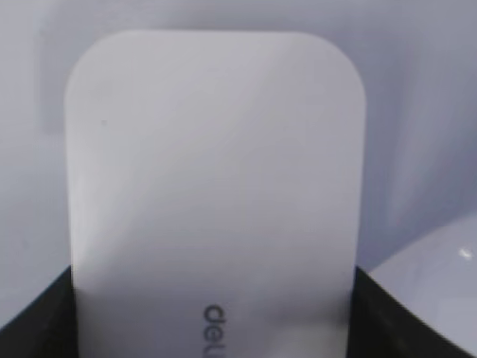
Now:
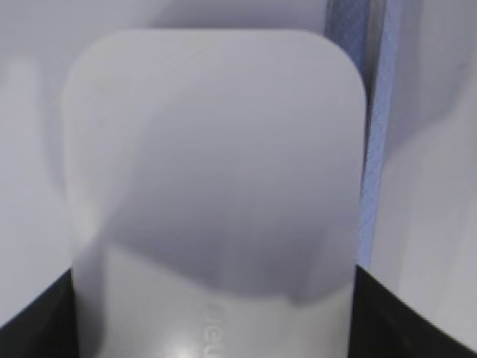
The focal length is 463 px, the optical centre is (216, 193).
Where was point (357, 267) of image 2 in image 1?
on the gripper
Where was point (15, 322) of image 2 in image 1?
on the gripper
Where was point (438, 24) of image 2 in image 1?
out of view
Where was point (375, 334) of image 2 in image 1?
on the gripper
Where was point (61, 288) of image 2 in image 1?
on the gripper
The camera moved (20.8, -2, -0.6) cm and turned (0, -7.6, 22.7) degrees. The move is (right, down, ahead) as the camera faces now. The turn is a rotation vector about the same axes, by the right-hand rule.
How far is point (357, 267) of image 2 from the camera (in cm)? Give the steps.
In image 1: it moves with the camera, so can't triangulate
Estimated depth ≈ 11.0 cm
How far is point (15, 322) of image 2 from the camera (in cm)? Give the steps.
In image 1: it moves with the camera, so can't triangulate
Estimated depth ≈ 8.9 cm
